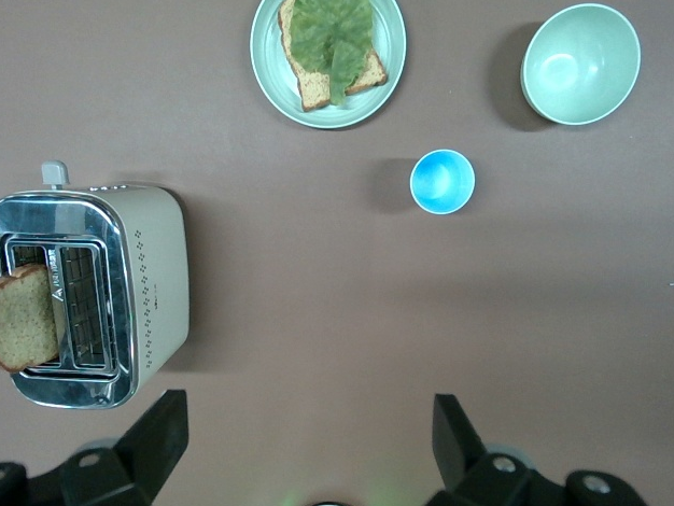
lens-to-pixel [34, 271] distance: 0.437 m
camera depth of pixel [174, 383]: 0.664 m
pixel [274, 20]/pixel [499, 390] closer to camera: pixel [274, 20]
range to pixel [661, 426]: 0.642 m
